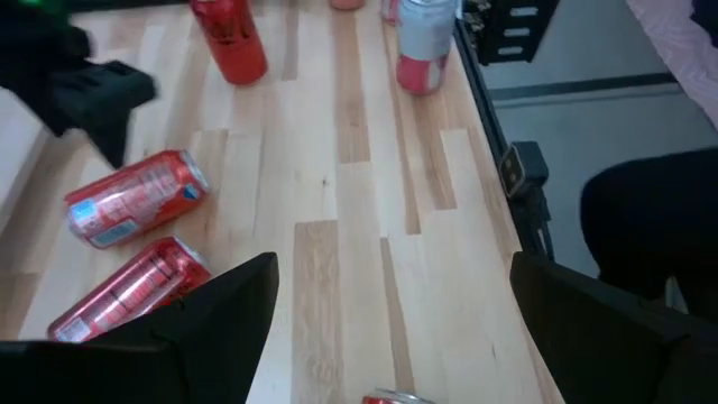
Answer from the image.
- left-right and up-down from the tool axis to the red can at (240, 60): 169 mm left; 72 mm up.
- the red can at (240, 60) along-axis distance ahead of gripper: 405 mm.
